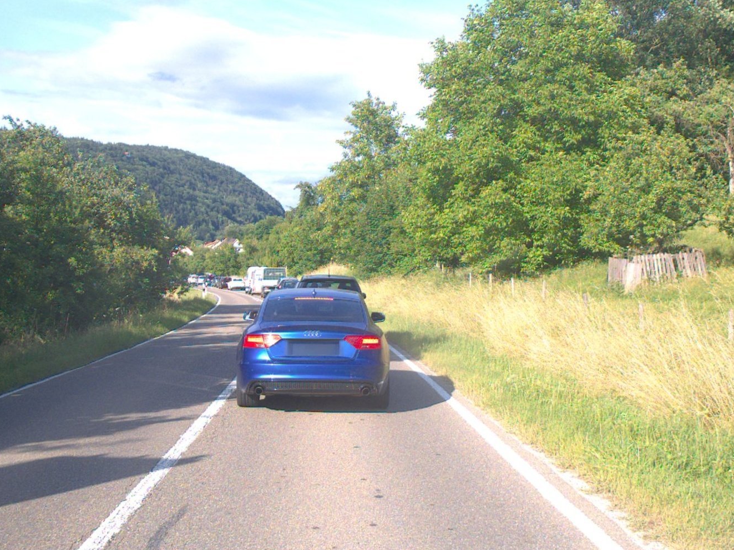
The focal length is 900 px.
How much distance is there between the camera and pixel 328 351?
9914mm

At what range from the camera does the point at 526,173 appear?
113 feet

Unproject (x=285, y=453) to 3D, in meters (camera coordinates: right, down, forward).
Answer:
(-0.72, 1.51, 7.90)

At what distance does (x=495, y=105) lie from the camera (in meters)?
34.6

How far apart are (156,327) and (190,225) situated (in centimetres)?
1921

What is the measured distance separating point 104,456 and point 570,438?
409cm

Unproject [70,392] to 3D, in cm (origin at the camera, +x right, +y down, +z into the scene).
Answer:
(-399, 151, 1192)

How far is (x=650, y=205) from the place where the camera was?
25.8 meters

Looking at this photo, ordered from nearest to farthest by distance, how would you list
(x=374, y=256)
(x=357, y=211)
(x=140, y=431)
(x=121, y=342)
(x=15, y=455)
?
(x=15, y=455), (x=140, y=431), (x=121, y=342), (x=374, y=256), (x=357, y=211)

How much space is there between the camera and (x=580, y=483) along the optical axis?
7042mm

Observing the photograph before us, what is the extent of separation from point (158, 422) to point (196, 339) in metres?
13.5

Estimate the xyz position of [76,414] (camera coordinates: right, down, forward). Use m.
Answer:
(-3.23, 1.48, 9.85)

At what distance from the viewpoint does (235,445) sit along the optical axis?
8161 mm

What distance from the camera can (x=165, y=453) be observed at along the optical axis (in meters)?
7.65

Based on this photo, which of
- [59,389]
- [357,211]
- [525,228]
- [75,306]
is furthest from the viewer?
[357,211]

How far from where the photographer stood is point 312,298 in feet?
35.0

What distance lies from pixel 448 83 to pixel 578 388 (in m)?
28.7

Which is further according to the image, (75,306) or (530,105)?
(530,105)

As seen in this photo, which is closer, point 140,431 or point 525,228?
point 140,431

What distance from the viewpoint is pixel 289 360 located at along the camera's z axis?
979cm

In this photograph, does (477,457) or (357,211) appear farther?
(357,211)

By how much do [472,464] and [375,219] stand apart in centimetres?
5412

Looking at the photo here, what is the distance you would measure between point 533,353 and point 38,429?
963 cm
